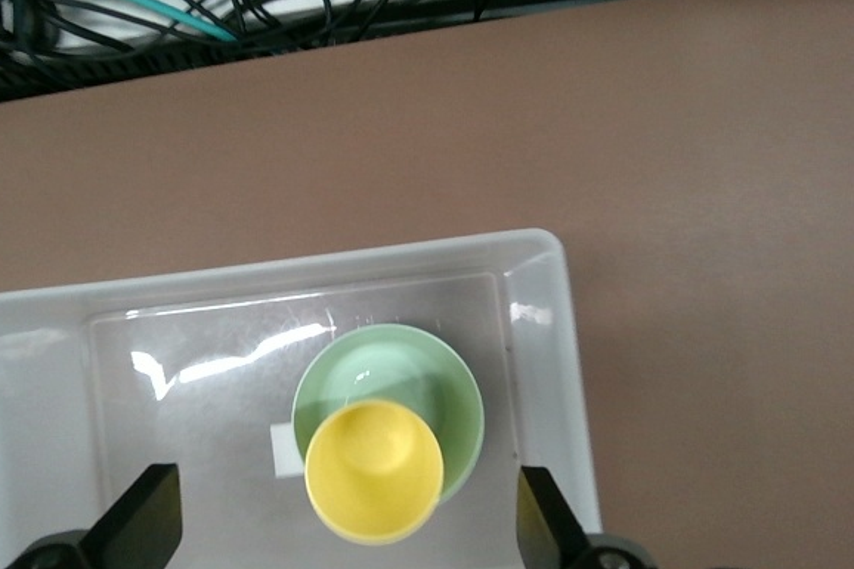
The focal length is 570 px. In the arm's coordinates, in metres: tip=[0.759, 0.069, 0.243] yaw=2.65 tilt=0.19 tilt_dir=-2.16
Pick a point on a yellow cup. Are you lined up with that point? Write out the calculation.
Yellow cup: at (373, 455)
Going straight down, the gripper lands at: (364, 417)
Offset right in the image ~ 0.004 m
Offset up in the image ~ -0.025 m
Image right, in the arm's axes = (cos(yaw), sin(yaw)) = (cos(2.65), sin(2.65)) = (-0.882, 0.472)
Image up, in the arm's axes = (-sin(yaw), cos(yaw)) = (-0.472, -0.882)
Move = offset right * image right + offset up * image up = 0.004 * (-0.882, 0.472) + (-0.025) * (-0.472, -0.882) = (0.008, 0.024) m
Target = tip + move = (0.759, 0.069) + (0.008, 0.024) = (0.767, 0.093) m
Distance to move = sqrt(0.008**2 + 0.024**2) = 0.025 m
Lined up (within 0.02 m)? 0.025 >= 0.02, so no
